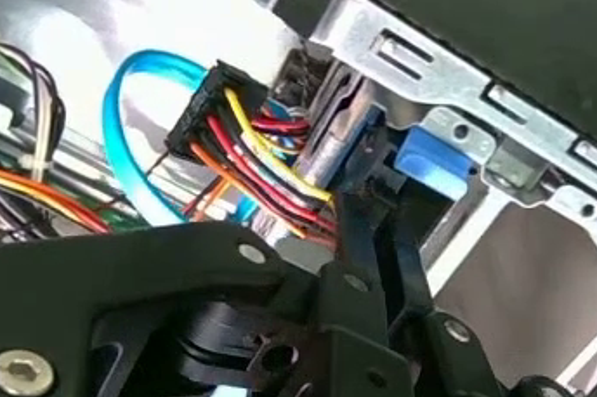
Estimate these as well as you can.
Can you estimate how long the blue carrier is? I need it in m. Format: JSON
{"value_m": 0.016}
